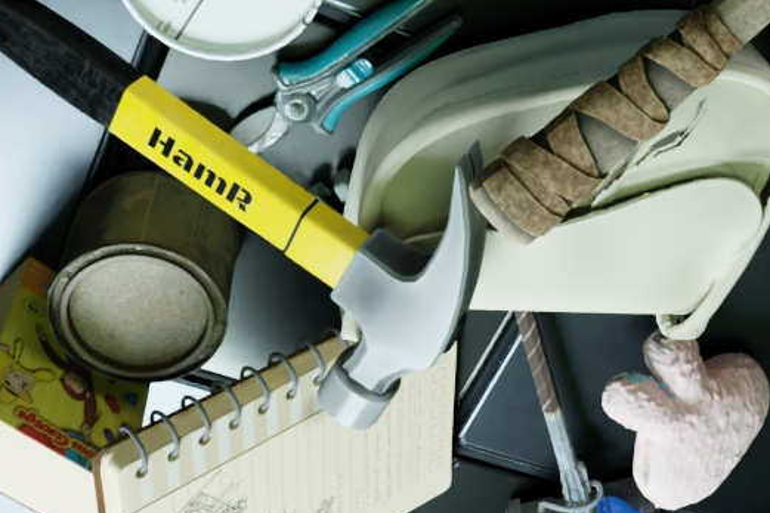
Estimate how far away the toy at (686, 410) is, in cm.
82.9
